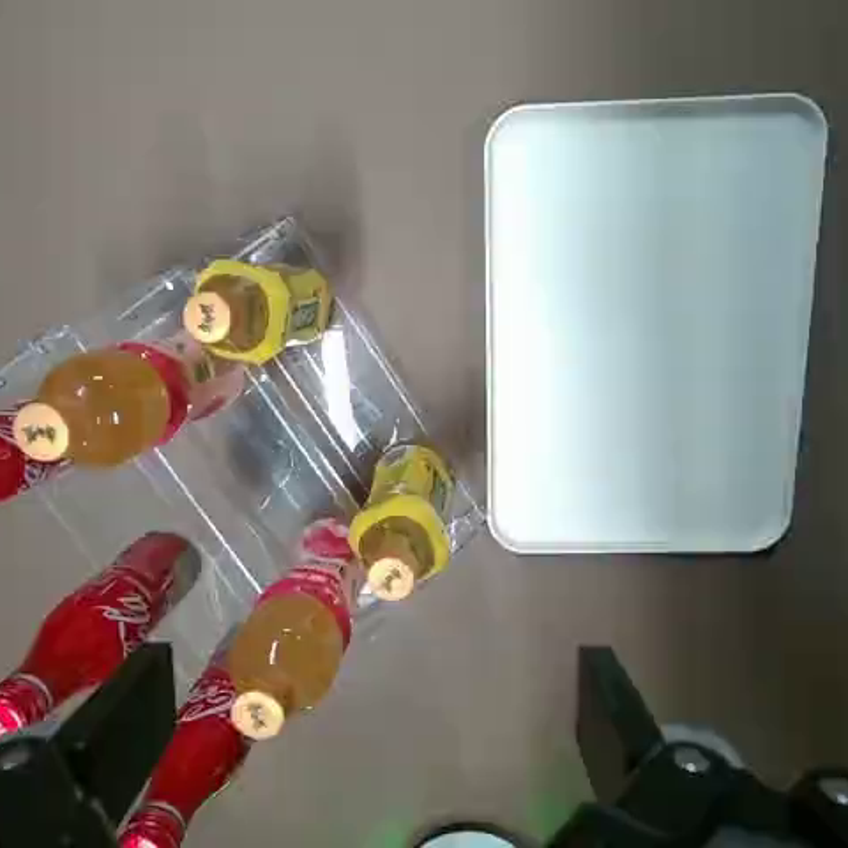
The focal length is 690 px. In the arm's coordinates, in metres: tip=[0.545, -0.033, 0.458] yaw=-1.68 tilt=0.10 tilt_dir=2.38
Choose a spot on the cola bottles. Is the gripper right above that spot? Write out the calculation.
Cola bottles: pixel (87, 633)
Where the gripper would land: (446, 386)
Gap right in the image: about -0.188 m
Gap up in the image: about -0.100 m
Image right, in the arm's axes = (cos(yaw), sin(yaw)) = (cos(-1.68), sin(-1.68)) = (-0.109, -0.994)
Image up, in the arm's axes = (-sin(yaw), cos(yaw)) = (0.994, -0.109)
Move = gap right * image right + gap up * image up = -0.188 * (-0.109, -0.994) + (-0.100) * (0.994, -0.109) = (-0.079, 0.198) m
Goal = tip + move = (0.545, -0.033) + (-0.079, 0.198) = (0.466, 0.165) m
Distance to move = sqrt((-0.079)^2 + 0.198^2) = 0.213 m
Lined up (within 0.02 m)? 0.213 >= 0.02, so no
